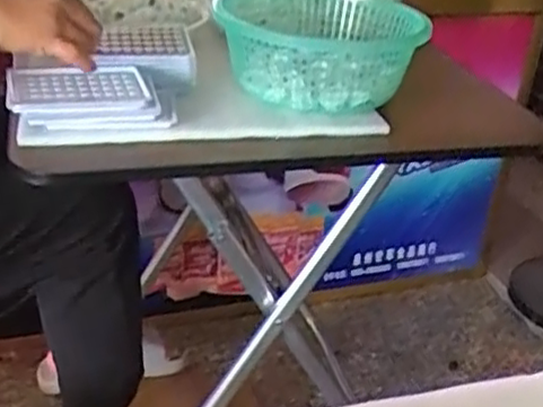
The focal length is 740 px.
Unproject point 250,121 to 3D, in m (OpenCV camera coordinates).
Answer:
(-0.023, -0.089, 0.803)

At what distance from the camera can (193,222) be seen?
1.355m

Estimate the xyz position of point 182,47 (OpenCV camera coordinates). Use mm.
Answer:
(-98, -171, 820)

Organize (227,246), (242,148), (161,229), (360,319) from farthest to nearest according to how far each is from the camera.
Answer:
(360,319), (161,229), (227,246), (242,148)

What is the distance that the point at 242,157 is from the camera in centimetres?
73.9

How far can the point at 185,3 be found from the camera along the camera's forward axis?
100.3cm

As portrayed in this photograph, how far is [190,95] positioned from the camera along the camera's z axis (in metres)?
0.796

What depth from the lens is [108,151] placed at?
73.3 cm

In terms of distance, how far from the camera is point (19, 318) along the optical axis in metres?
1.292

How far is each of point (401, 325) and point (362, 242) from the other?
0.670ft

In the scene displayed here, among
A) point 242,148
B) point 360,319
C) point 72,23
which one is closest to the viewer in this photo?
point 72,23

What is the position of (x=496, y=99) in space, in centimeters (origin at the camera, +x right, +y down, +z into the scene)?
(37.3, -17.3, 123.1)

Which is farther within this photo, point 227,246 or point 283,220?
point 283,220

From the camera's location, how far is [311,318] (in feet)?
4.778

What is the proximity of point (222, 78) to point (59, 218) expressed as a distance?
23.3 centimetres

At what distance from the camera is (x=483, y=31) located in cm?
162.7

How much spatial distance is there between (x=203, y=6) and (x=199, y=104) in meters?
0.271

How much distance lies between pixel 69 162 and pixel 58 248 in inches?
8.29

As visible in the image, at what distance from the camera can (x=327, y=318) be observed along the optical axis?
1543 millimetres

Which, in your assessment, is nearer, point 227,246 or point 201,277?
point 227,246

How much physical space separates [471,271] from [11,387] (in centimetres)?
103.2

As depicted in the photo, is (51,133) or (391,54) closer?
(51,133)

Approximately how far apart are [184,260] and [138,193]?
0.793ft
